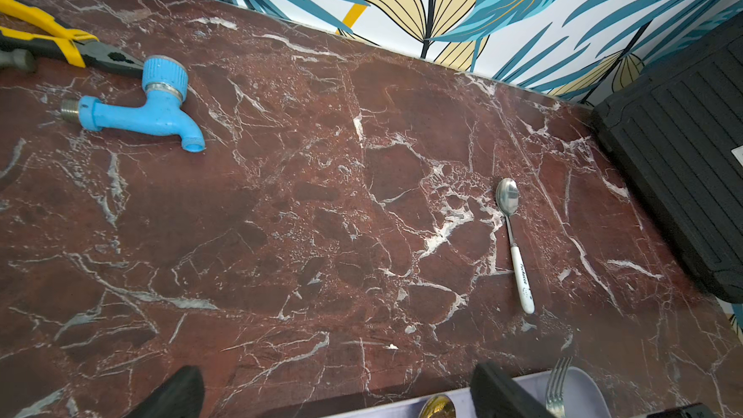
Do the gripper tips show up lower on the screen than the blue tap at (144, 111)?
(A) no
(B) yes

(B) yes

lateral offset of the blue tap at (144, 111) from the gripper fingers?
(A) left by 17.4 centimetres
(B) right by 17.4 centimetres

(A) left by 17.4 centimetres

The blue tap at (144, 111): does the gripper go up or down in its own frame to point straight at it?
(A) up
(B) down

(A) up

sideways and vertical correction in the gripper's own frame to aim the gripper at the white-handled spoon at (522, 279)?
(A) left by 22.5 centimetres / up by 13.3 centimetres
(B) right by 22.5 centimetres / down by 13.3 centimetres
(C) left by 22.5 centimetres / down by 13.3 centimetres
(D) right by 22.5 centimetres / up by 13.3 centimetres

(B) right by 22.5 centimetres / down by 13.3 centimetres

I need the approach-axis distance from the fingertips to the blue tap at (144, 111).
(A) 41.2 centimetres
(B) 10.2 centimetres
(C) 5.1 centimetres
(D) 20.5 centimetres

(D) 20.5 centimetres

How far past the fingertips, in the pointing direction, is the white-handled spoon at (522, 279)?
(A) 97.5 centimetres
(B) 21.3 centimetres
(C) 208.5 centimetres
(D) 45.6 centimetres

(B) 21.3 centimetres

